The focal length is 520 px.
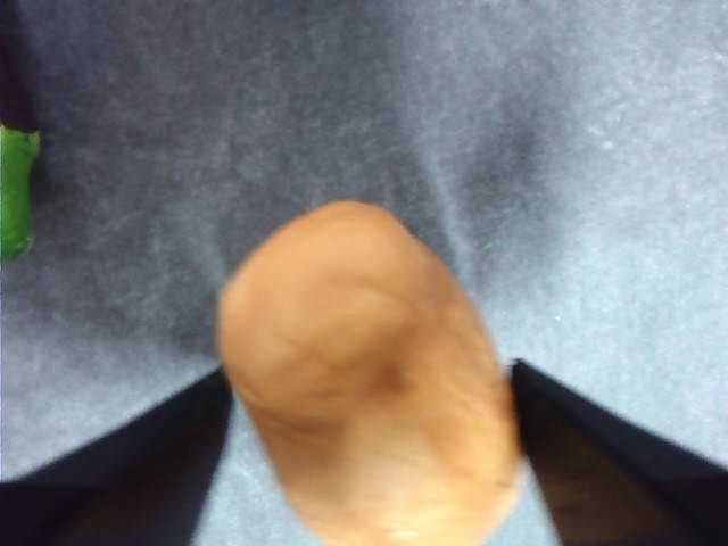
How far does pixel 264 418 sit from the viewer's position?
9.9 cm

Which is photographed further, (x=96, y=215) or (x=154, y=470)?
(x=96, y=215)

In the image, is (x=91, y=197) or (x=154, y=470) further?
(x=91, y=197)

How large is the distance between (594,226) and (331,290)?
9.5cm

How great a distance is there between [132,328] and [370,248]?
2.80 inches

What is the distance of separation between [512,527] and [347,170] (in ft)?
0.421

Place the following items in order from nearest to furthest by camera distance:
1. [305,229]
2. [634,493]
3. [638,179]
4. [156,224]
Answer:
[634,493]
[305,229]
[156,224]
[638,179]

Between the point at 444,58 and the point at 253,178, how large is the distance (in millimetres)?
58

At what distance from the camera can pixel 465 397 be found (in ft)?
0.335

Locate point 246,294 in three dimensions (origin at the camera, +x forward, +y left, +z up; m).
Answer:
(0.102, 0.025, -0.004)

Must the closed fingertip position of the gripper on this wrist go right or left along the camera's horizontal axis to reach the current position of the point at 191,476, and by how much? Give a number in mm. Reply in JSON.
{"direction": "left", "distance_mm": 37}

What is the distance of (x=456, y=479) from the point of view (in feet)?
0.330

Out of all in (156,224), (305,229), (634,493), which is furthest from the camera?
(156,224)

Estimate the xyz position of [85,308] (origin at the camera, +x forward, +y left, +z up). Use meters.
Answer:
(0.130, 0.072, -0.009)

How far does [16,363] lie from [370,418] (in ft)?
0.308

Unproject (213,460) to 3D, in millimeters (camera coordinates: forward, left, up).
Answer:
(116, 35, -42)

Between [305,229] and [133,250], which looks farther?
[133,250]

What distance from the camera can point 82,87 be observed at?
4.64 inches

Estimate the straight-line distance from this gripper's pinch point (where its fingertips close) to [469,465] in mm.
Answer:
38

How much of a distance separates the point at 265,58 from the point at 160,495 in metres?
0.099

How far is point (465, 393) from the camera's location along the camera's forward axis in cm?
10.2

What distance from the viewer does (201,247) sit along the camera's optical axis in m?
0.133

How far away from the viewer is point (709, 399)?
0.180m

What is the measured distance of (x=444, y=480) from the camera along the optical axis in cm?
10.0

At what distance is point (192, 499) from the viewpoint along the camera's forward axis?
107 mm

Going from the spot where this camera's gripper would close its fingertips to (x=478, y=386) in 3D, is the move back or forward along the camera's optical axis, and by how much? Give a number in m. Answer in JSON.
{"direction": "back", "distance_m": 0.028}

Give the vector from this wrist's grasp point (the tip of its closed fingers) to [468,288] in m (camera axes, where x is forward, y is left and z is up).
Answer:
(0.018, -0.028, 0.023)
